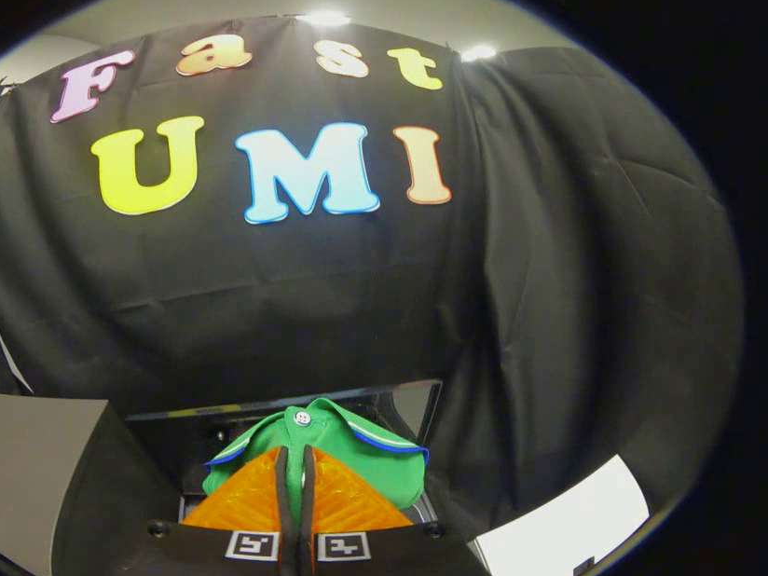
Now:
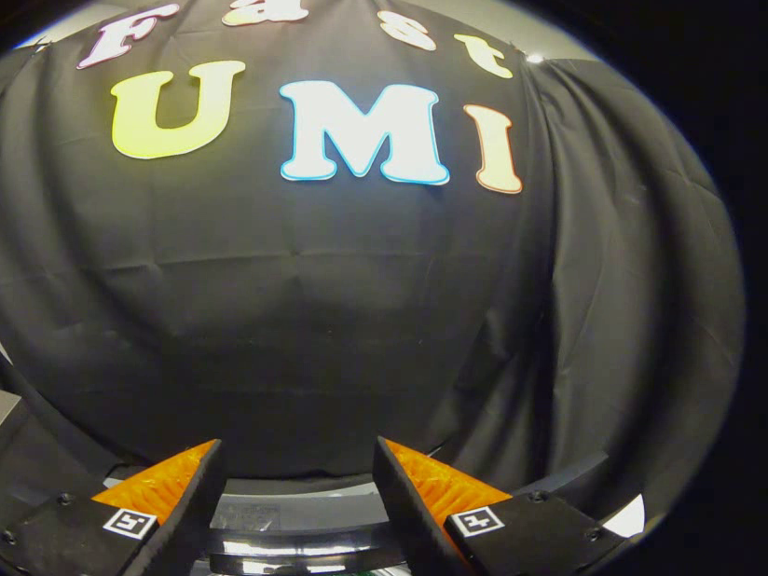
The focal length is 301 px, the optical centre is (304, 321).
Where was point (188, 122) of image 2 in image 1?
[165, 179]
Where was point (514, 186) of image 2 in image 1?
[443, 196]
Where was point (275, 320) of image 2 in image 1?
[257, 334]
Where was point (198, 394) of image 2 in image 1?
[204, 402]
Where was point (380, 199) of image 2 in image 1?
[326, 230]
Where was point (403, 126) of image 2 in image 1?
[338, 163]
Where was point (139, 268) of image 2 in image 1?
[143, 305]
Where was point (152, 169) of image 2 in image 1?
[141, 222]
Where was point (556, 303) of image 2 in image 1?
[491, 292]
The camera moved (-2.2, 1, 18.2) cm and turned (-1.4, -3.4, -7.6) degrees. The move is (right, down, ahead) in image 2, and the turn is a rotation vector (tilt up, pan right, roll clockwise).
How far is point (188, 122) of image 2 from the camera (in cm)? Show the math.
Match in image 1: (165, 179)
Lens distortion: too large to triangulate
Depth ≈ 46.4 cm
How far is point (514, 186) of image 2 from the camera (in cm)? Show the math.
Match in image 1: (443, 196)
Lens distortion: too large to triangulate
Depth ≈ 56.6 cm
